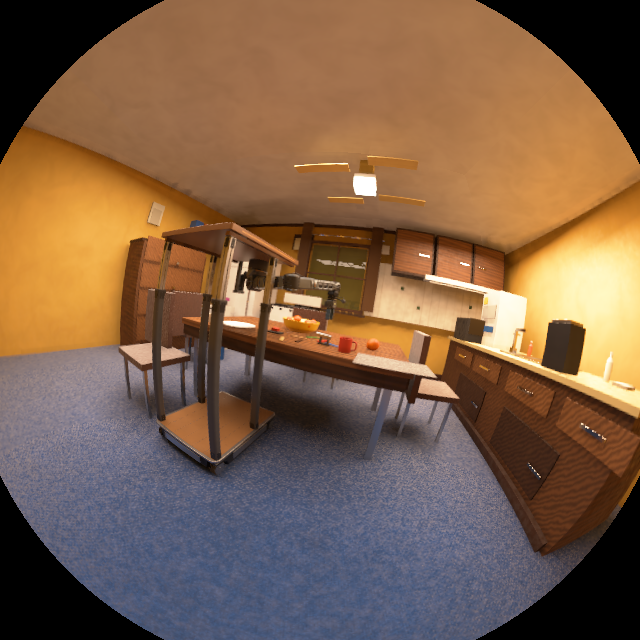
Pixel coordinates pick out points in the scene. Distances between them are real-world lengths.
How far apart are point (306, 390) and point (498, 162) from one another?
3.285 meters

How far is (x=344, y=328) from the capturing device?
4.213 meters

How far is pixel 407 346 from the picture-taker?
12.721 ft

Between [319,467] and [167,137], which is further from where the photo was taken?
[167,137]

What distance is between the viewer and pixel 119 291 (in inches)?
86.36

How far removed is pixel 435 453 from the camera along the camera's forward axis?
1355 millimetres

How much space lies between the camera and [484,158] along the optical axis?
1.177 metres

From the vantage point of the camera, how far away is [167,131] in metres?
1.241

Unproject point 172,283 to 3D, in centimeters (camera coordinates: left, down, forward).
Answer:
(216.2, -53.5, 259.8)

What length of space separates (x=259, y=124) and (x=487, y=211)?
294.8 centimetres

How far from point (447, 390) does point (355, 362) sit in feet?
3.829

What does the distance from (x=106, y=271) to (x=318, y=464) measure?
3.518 m

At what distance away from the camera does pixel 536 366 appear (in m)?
0.909

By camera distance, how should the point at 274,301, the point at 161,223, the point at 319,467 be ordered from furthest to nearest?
the point at 274,301, the point at 161,223, the point at 319,467

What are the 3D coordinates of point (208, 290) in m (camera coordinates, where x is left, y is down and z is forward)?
(0.784, -0.207, 1.359)

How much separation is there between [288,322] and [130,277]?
7.877 ft

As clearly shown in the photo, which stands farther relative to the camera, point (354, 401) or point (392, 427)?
point (354, 401)

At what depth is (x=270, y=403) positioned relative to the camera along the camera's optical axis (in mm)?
1978

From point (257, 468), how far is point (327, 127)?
2.756 m

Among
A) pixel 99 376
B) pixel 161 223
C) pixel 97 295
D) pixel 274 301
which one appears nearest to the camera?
pixel 99 376

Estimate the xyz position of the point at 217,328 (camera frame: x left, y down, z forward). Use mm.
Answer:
(433, 36, 834)

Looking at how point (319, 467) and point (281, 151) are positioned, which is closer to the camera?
point (319, 467)

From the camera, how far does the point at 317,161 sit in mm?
2020
